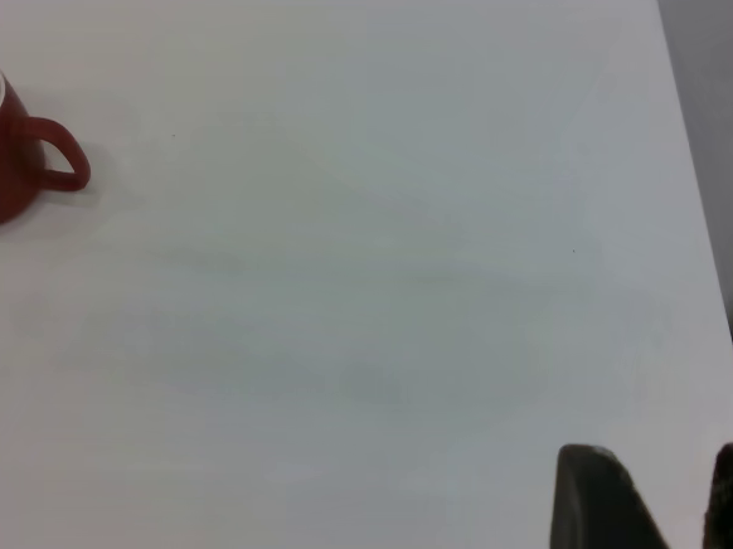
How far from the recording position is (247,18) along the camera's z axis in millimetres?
656

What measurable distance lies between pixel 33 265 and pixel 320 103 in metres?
0.250

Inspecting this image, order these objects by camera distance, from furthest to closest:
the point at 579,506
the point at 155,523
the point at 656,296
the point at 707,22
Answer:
the point at 707,22 → the point at 656,296 → the point at 155,523 → the point at 579,506

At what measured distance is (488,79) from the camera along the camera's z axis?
65.3cm

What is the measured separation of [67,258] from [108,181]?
6.8cm

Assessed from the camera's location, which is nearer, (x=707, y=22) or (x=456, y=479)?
(x=456, y=479)

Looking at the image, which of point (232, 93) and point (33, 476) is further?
point (232, 93)

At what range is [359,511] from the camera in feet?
1.499

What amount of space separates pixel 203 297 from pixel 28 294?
0.370 feet

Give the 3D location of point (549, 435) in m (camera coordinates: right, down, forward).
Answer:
(0.118, 0.104, 0.496)

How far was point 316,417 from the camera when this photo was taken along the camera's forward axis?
1.589 feet

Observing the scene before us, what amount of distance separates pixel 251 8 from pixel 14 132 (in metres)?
0.263

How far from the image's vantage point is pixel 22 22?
2.038 ft

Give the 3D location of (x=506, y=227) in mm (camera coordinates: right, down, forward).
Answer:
(105, -35, 577)

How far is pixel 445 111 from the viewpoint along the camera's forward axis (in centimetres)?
63.0

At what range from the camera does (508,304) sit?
54.3 centimetres

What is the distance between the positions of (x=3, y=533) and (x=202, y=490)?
111mm

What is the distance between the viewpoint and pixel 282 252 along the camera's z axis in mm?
544

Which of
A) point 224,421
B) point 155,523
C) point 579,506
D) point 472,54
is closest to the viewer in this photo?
point 579,506

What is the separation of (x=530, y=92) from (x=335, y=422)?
0.337 meters

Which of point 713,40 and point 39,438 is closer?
point 39,438

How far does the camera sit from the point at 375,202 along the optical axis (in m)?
0.576

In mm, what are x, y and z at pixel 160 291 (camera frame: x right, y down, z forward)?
(-139, 12, 518)
